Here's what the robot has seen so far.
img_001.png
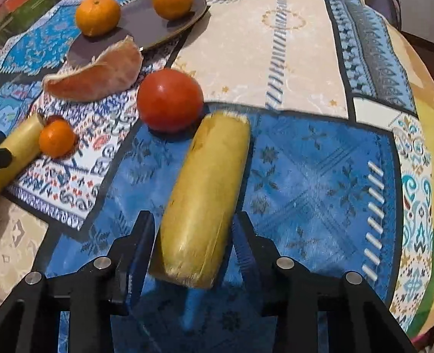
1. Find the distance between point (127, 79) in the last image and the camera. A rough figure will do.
19 cm
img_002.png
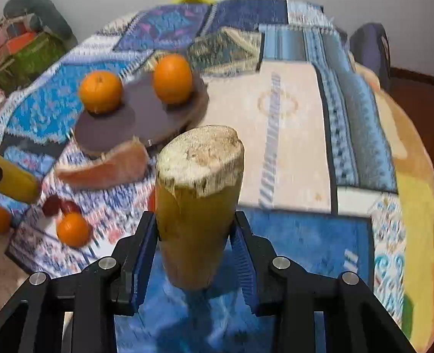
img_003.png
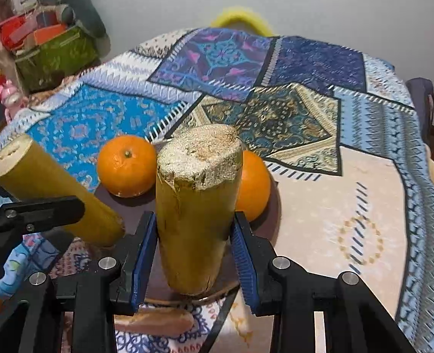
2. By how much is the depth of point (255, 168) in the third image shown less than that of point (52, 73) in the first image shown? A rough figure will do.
5 cm
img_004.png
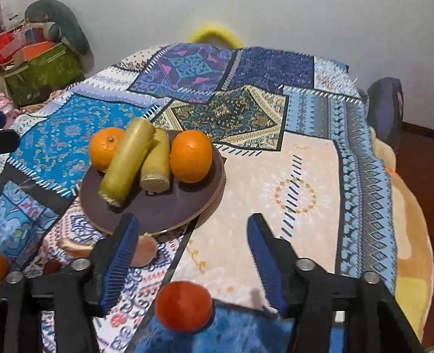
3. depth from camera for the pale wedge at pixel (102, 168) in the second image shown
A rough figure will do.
21 cm
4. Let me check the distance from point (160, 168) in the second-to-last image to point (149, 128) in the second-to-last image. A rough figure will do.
25 cm
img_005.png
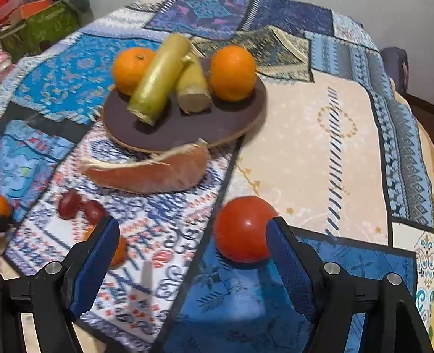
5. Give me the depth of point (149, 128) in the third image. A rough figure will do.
32 cm
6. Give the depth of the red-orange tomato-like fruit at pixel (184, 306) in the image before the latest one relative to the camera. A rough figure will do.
17 cm
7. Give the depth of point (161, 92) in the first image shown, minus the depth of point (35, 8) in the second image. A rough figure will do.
-74 cm
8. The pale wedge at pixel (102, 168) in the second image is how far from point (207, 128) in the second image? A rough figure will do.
16 cm
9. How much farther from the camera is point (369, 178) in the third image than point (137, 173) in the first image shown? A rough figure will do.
8 cm
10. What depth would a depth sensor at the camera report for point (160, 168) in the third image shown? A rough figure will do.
9 cm
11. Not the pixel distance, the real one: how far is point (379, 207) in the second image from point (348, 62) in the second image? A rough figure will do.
31 cm
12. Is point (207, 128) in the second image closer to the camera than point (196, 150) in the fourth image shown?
Yes
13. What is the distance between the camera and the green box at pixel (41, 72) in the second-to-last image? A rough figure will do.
106 cm
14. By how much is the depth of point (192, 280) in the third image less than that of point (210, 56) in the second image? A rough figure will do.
27 cm
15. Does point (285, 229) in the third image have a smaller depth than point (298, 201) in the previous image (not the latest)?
Yes
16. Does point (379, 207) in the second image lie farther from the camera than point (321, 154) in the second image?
No
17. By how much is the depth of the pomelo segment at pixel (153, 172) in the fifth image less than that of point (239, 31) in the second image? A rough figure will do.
25 cm
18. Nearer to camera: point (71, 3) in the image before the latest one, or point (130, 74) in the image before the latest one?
Point (130, 74) in the image before the latest one
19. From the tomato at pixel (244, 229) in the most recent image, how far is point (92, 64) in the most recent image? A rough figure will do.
37 cm
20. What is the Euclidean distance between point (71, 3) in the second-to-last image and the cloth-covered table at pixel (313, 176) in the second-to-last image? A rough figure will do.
176 cm
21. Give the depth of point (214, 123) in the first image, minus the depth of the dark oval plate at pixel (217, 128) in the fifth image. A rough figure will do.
-10 cm
